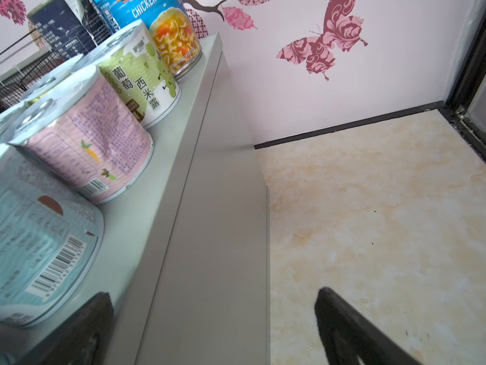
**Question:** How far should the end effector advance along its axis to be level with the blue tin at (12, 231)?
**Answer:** About 1.5 cm

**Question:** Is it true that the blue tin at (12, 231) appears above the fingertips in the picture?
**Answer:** Yes

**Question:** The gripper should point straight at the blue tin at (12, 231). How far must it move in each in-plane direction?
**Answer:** 8.9 cm left and 2.4 cm up

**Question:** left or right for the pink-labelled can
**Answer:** Left

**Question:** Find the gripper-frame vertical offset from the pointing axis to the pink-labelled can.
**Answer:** 5.6 cm up

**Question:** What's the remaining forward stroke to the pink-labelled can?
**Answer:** About 6.2 cm

